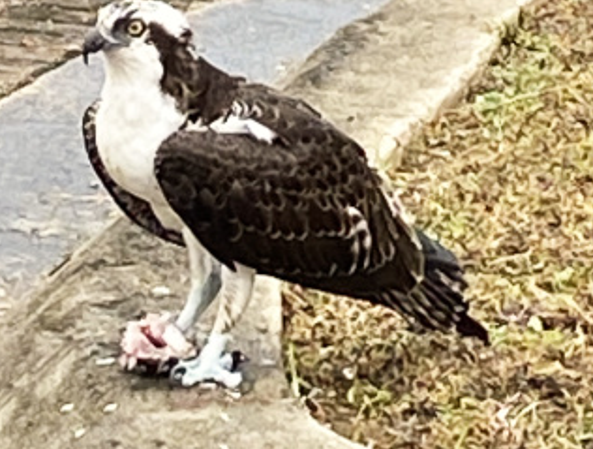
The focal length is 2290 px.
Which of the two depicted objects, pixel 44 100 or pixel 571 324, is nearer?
pixel 571 324

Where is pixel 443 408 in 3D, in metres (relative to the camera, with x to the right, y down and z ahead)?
(0.23, 0.29, 3.56)

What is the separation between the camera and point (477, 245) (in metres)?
4.17

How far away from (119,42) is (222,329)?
51cm

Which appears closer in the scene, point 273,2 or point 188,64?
point 188,64

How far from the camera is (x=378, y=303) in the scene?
3.57m

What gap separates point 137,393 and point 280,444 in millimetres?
318

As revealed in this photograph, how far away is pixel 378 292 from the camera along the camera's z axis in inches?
138

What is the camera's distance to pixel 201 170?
3265 millimetres

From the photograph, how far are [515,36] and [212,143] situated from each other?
2093 millimetres

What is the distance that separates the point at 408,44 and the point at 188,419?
191 cm

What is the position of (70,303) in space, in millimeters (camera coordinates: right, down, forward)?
(-384, 134, 3884)

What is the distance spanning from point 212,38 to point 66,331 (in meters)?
2.43

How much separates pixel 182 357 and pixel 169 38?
0.53 metres

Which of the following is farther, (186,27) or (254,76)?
(254,76)

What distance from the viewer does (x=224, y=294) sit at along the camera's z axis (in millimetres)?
3497

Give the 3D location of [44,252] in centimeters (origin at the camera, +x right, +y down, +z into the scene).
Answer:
(-53, 6, 482)

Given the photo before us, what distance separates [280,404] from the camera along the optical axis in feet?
11.2

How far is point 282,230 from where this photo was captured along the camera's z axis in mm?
3344

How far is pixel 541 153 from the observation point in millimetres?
4599

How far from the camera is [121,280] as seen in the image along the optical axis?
3.95 m
